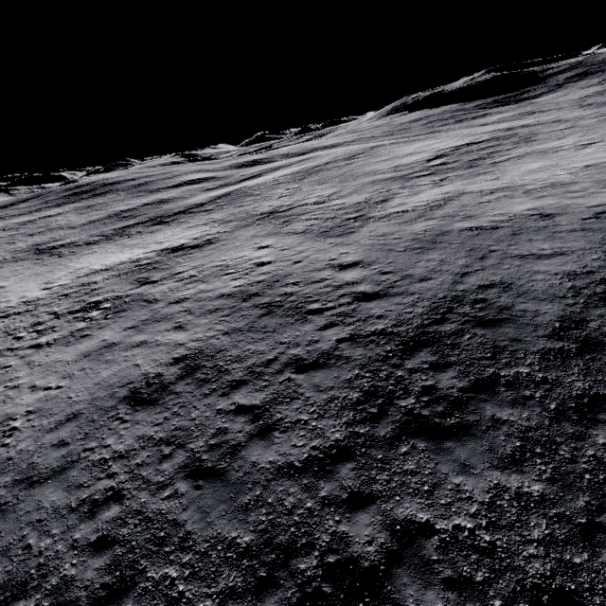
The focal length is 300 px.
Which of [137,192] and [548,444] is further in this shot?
[137,192]

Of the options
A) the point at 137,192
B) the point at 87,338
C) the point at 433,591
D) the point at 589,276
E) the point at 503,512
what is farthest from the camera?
the point at 137,192

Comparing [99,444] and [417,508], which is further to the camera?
[99,444]

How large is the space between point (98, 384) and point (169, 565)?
7.74 meters

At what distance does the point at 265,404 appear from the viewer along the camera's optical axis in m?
8.98

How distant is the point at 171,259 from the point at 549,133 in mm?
36497

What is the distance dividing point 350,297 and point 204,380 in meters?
6.41

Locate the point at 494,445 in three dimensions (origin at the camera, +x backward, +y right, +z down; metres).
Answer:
(-6.62, 4.19, 3.12)

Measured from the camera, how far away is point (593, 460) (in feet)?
19.6

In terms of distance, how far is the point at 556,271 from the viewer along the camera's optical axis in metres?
10.4

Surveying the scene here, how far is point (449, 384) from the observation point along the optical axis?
8.05 m

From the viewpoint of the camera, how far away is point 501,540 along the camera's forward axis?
5.38m

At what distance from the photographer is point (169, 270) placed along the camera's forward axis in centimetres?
2186

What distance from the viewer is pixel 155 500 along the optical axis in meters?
7.36

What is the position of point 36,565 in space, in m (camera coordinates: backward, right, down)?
(-6.70, -5.90, 5.81)

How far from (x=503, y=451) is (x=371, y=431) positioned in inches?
110

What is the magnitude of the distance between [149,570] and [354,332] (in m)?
7.99

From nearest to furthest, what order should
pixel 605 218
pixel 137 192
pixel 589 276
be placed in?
pixel 589 276
pixel 605 218
pixel 137 192

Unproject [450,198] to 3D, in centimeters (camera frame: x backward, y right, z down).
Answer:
(-1859, 904, -642)

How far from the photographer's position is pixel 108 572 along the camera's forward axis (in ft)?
20.7

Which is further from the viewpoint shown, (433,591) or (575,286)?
(575,286)

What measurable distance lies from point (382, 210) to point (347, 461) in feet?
55.6

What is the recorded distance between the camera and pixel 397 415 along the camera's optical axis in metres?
7.71
